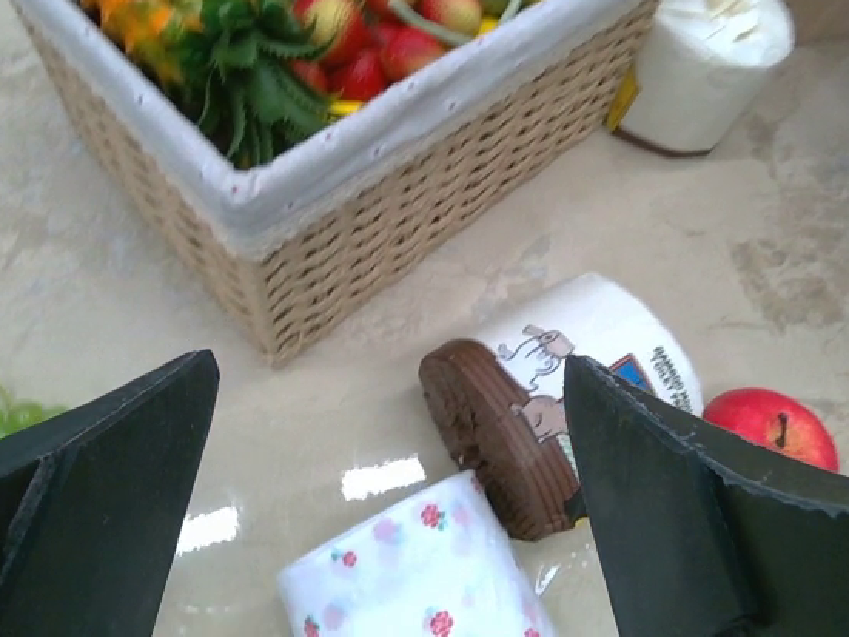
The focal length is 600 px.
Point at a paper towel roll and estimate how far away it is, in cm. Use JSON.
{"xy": [721, 34], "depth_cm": 41.9}
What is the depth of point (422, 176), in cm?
34.3
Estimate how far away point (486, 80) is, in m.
0.297
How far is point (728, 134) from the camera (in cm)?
53.5
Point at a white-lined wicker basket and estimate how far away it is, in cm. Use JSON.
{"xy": [293, 239], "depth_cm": 29.2}
